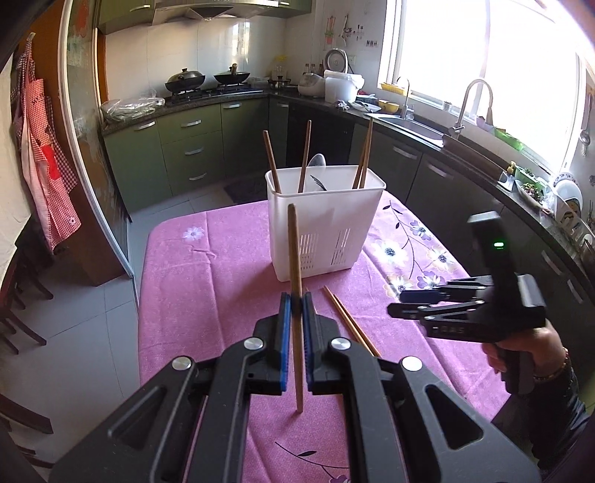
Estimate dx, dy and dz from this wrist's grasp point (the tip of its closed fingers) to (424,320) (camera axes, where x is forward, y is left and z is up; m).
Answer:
(0.053, -0.124, -0.038)

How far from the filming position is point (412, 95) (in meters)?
1.186

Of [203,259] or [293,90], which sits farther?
[293,90]

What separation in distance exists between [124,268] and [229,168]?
44.64 inches

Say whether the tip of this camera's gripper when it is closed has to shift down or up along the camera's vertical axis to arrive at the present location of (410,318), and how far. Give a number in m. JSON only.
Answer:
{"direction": "down", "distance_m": 0.046}

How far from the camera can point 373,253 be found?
0.399m

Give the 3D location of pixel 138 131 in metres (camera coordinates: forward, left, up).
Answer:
(1.111, 1.032, 0.742)

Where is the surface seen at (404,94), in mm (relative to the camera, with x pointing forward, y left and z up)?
(1156, -728, 995)

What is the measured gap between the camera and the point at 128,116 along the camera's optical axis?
1.041 m

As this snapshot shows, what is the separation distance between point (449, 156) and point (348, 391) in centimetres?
94.4

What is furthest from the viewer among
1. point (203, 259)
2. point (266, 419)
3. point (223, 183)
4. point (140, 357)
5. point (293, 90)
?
point (223, 183)

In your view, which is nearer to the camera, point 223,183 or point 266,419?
point 266,419

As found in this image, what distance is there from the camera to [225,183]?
6.097ft

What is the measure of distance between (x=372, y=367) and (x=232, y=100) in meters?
1.763

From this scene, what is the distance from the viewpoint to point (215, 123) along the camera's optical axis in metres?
1.425

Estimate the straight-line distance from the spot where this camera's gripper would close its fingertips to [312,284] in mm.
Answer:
217

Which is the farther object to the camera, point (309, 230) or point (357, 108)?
point (357, 108)

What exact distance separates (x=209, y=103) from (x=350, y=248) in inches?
60.57

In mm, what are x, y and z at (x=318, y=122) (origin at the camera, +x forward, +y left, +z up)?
(1220, -142, 724)

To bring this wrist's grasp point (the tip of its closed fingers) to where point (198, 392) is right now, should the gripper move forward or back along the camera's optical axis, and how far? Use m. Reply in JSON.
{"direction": "back", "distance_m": 0.072}

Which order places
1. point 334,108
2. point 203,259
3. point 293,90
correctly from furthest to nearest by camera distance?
point 293,90, point 334,108, point 203,259

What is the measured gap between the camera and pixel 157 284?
0.319 m

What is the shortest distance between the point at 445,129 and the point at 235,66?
148.7 centimetres

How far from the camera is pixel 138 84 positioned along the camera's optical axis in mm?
1188

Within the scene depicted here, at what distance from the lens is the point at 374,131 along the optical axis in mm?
938

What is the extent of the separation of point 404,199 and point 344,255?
0.791 meters

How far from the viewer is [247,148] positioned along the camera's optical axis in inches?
68.09
